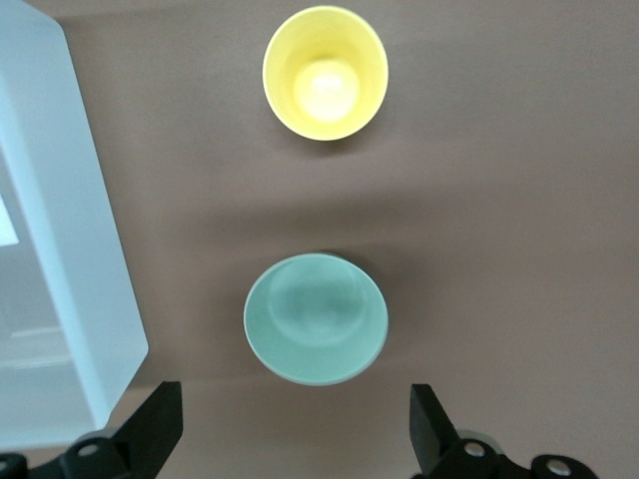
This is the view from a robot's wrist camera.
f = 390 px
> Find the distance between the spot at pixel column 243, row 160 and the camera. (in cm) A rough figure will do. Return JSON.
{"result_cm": 33}
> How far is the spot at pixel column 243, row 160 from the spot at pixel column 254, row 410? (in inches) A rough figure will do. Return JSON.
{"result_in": 10}
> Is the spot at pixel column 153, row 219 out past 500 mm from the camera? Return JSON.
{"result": false}
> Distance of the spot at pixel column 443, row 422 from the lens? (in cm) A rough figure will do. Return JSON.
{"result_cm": 12}
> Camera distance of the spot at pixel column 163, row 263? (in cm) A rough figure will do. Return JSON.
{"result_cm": 36}
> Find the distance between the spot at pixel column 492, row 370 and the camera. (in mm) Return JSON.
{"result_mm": 383}
